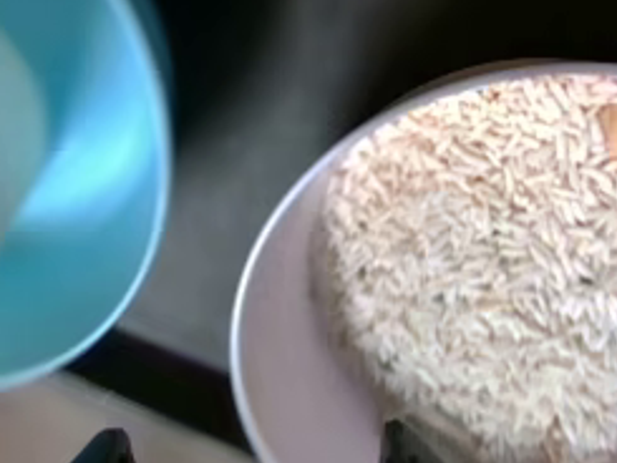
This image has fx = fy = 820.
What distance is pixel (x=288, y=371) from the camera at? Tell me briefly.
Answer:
The scene depth at pixel (x=288, y=371) is 18.0 cm.
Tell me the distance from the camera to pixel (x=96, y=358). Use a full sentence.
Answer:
From where the picture was taken, pixel (x=96, y=358) is about 22.4 cm away.
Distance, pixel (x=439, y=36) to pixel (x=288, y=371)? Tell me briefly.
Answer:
Pixel (x=439, y=36) and pixel (x=288, y=371) sit about 7.9 cm from each other.
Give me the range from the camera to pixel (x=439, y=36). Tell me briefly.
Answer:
Measured from the camera, pixel (x=439, y=36) is 17.5 cm away.
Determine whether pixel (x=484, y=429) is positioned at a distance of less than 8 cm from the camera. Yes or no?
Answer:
no
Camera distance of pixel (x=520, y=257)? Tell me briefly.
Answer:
Along the camera's viewing axis, pixel (x=520, y=257) is 18.7 cm out.
